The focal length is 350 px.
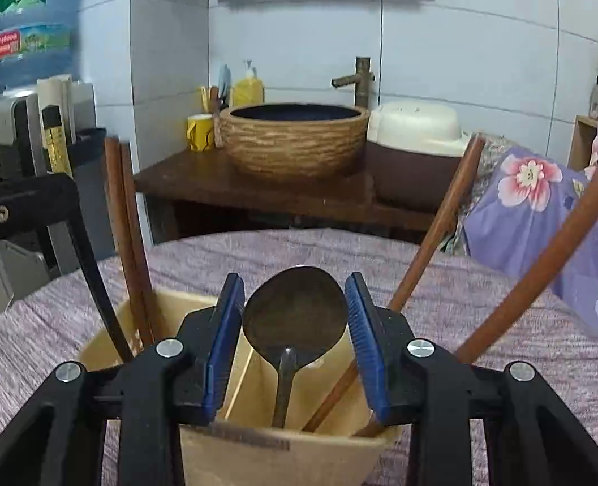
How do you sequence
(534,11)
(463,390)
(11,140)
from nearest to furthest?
(463,390), (11,140), (534,11)

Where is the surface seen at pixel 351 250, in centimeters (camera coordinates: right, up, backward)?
(7.8, -1.2, -52.0)

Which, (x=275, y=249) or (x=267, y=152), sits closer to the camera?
(x=275, y=249)

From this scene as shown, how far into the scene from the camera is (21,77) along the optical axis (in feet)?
2.011

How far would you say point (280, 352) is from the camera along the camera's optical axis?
122mm

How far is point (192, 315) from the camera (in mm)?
100

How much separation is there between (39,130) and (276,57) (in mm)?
761

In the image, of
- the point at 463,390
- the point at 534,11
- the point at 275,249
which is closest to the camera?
the point at 463,390

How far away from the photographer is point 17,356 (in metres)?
0.288

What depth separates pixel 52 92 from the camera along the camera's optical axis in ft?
1.931

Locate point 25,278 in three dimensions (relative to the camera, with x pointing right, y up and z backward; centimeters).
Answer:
(-84.8, -14.5, -83.8)

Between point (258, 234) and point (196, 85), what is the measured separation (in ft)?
2.466

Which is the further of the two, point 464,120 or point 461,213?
point 464,120

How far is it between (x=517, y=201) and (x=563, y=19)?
74.6 cm

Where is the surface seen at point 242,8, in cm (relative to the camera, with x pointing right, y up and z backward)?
(-18.8, 77.2, -95.7)

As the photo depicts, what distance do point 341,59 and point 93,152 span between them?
0.784 m

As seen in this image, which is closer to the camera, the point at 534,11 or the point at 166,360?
the point at 166,360

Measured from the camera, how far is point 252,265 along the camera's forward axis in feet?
1.595

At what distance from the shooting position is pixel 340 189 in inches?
29.34

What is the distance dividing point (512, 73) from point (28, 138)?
1376 millimetres

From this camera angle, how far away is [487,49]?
0.828 metres

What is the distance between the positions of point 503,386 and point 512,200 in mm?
645

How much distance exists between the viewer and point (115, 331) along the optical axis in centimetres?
14.5
